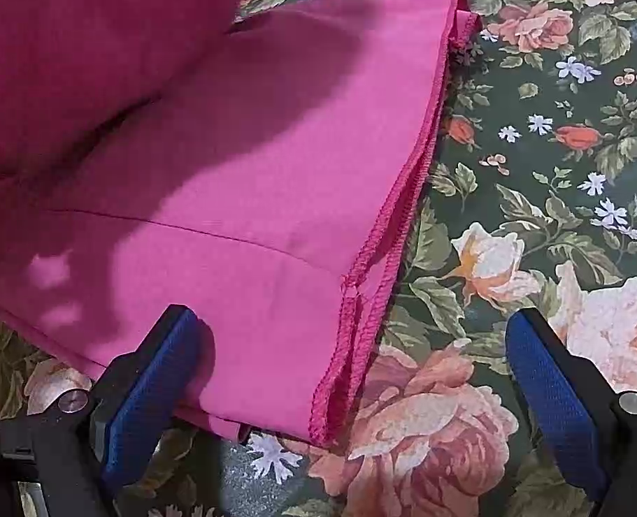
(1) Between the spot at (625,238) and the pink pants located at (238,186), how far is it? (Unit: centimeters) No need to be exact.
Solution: 15 centimeters
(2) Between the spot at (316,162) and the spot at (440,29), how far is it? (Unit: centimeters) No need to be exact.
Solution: 10 centimeters
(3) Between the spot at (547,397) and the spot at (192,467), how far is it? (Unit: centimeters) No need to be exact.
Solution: 9 centimeters
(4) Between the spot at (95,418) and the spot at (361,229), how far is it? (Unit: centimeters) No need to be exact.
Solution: 9 centimeters
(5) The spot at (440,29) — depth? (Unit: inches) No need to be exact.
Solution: 7 inches
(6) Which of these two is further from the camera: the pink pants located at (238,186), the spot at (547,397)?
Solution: the pink pants located at (238,186)
